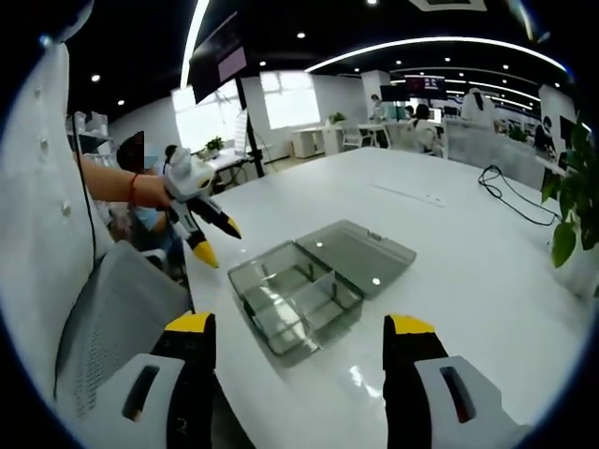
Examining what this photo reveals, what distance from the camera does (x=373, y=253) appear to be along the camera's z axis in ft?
0.964

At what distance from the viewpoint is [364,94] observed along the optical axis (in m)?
5.458

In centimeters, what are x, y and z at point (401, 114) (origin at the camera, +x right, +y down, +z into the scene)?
(184.2, -209.3, 283.6)

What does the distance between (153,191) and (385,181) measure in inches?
25.27

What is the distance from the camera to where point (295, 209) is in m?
0.532

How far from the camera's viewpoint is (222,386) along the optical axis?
161 mm

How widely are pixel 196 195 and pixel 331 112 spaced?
20.341 feet

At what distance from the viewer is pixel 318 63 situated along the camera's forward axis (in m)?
4.059

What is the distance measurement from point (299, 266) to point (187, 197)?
0.221m

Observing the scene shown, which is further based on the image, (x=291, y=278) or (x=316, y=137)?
(x=316, y=137)

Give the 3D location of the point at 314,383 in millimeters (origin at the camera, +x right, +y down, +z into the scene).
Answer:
(15, 162, 160)

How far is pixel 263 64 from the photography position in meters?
3.826

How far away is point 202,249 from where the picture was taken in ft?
0.946

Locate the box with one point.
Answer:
[295, 299]

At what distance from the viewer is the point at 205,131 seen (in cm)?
408.4

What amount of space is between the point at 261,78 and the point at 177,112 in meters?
2.403

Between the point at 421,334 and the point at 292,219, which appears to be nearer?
the point at 421,334

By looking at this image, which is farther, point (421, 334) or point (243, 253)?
point (243, 253)
